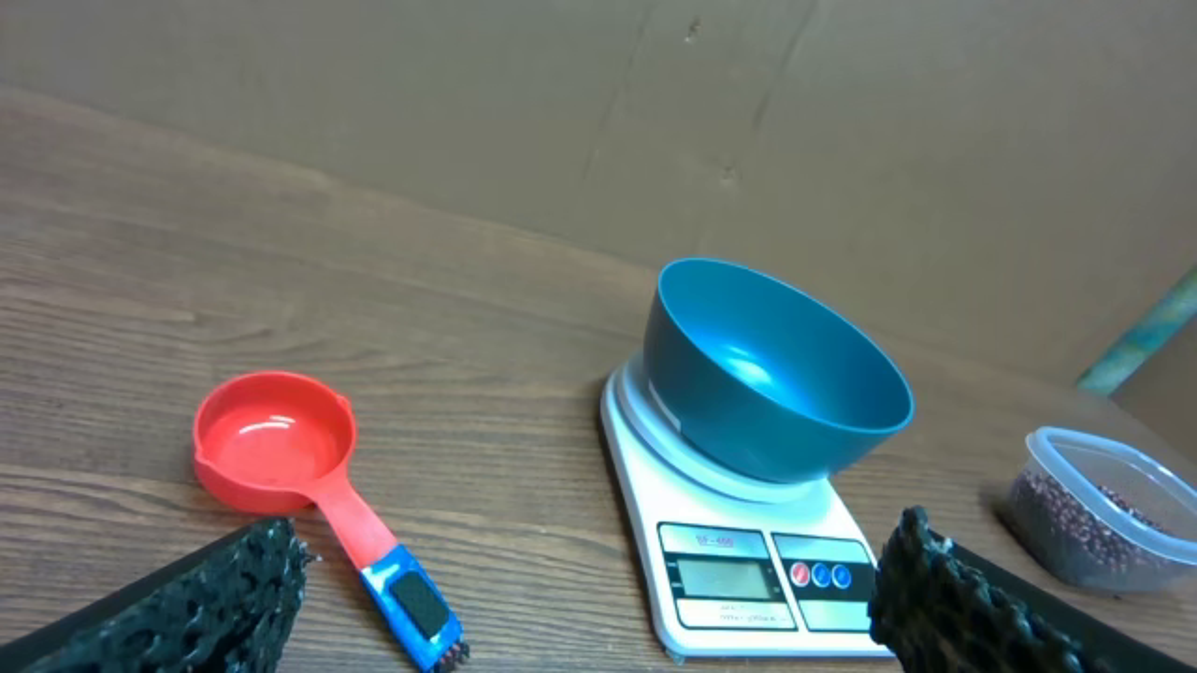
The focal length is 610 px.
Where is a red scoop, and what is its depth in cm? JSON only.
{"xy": [275, 429], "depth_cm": 28.3}
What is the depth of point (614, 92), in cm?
56.6
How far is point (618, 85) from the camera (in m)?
0.56
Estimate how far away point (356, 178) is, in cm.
56.8
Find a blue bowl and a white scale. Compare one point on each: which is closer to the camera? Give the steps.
Blue bowl: pixel (737, 337), depth ≈ 44.8 cm
White scale: pixel (758, 561), depth ≈ 32.2 cm
Depths: 32.2 < 44.8
Answer: white scale
